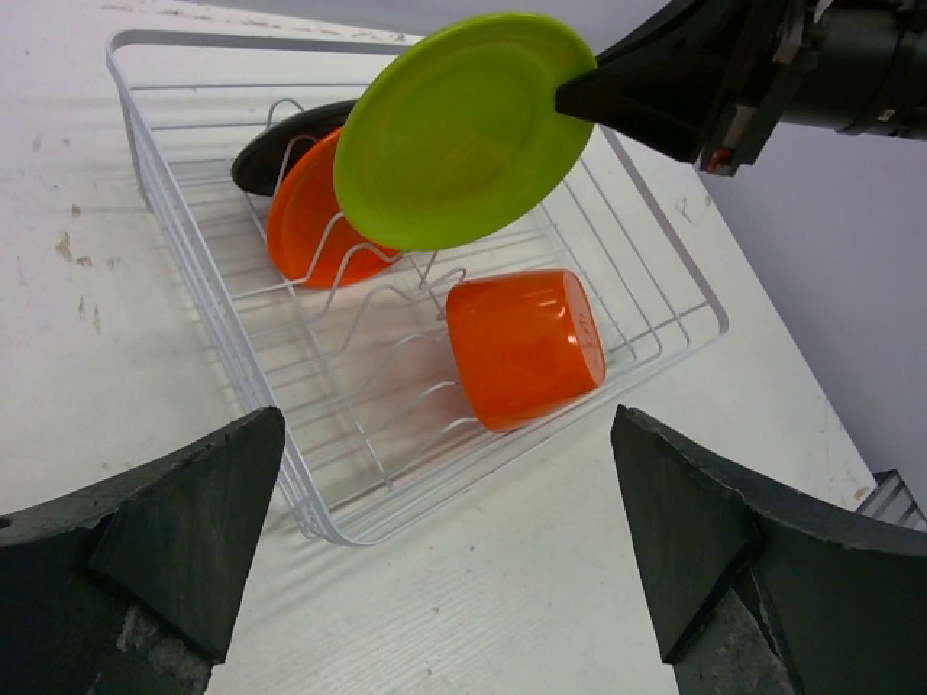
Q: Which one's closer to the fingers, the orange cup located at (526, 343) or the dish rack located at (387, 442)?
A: That would be the orange cup.
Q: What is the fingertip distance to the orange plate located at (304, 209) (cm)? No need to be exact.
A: The gap is 25 centimetres.
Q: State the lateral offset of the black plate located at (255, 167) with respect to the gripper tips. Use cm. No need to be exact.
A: 13 centimetres left, more or less.
